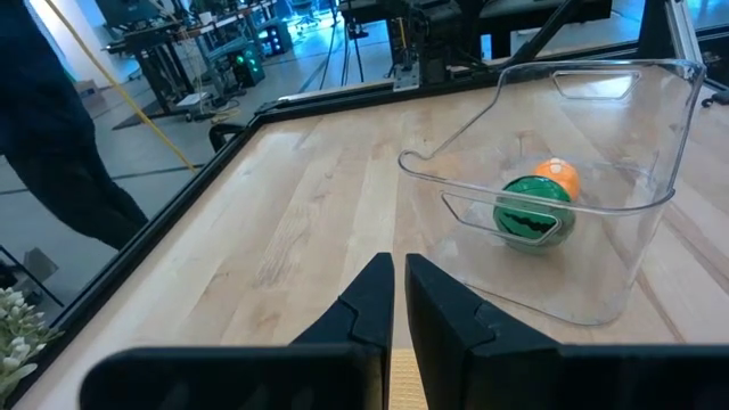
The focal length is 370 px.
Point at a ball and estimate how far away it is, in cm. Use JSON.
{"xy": [555, 169], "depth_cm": 36.0}
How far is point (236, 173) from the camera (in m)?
0.591
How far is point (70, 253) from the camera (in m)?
2.102
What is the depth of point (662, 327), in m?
0.243
